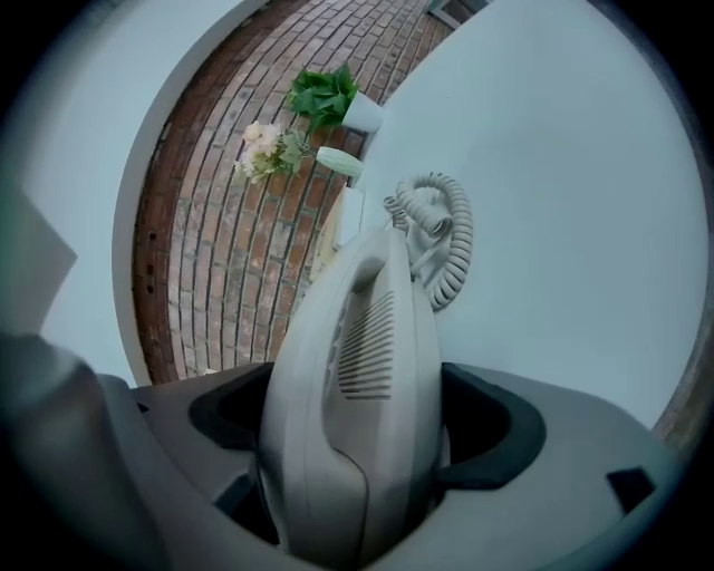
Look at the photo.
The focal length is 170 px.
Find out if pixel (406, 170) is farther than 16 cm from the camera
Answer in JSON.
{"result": true}
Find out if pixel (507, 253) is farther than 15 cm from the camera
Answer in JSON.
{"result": false}
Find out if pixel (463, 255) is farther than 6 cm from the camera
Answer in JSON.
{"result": true}
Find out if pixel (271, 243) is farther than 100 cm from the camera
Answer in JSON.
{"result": false}
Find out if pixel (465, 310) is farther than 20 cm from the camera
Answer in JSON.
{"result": false}
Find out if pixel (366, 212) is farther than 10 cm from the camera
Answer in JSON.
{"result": true}
